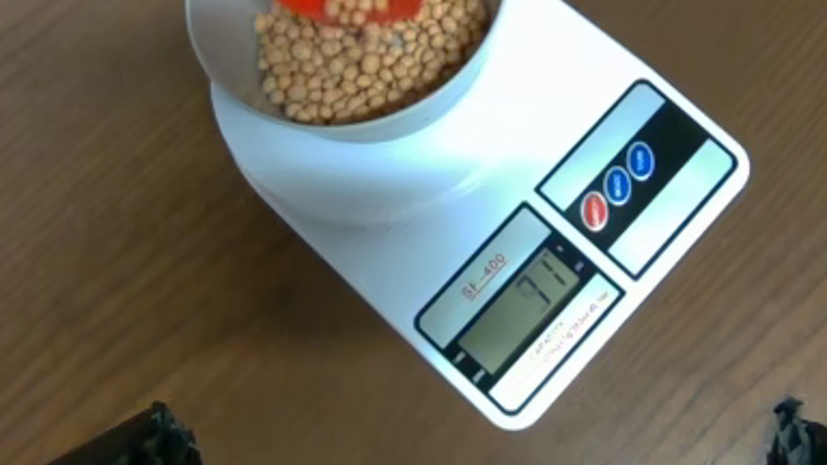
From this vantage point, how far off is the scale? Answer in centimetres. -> 28.6 cm or so.
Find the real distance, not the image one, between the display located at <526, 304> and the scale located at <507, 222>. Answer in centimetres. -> About 3.4 cm, straight-line.
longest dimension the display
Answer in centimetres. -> Estimated 5.2 cm.
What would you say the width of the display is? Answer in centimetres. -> About 2.0 cm, judging by the image.
